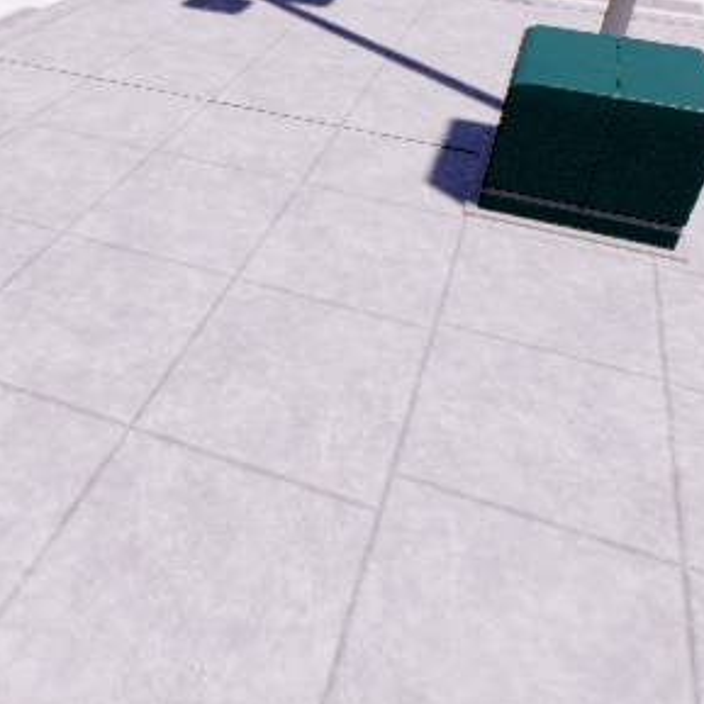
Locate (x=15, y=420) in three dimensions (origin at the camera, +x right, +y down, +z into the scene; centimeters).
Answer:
(-167, 33, 368)

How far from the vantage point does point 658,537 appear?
379 centimetres

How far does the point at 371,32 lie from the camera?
8903mm

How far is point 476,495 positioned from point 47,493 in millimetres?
1943

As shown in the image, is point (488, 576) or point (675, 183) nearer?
point (488, 576)

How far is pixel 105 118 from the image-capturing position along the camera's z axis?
21.0 ft

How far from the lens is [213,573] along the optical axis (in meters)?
3.26

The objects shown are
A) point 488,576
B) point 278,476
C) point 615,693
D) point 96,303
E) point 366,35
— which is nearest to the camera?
point 615,693

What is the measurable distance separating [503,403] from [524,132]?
211cm

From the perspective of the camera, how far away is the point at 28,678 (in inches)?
110

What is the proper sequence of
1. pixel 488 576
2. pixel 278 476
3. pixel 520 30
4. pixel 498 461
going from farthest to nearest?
pixel 520 30, pixel 498 461, pixel 278 476, pixel 488 576

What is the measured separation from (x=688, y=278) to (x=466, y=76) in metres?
3.62

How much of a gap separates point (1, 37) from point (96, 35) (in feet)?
3.33

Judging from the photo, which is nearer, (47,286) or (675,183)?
(47,286)

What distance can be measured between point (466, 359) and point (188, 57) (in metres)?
5.00

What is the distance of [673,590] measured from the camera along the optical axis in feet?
11.8

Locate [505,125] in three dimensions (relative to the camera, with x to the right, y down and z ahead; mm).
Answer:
(1007, -1571, 5413)

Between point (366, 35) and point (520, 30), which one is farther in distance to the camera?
point (520, 30)

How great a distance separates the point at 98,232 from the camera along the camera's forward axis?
16.5ft

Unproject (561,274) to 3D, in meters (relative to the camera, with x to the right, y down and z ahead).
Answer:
(1.32, -0.54, 5.35)

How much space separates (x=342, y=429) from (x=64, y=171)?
3.20 metres

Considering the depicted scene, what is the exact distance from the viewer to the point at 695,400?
455 cm

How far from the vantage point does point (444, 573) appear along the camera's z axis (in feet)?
11.3
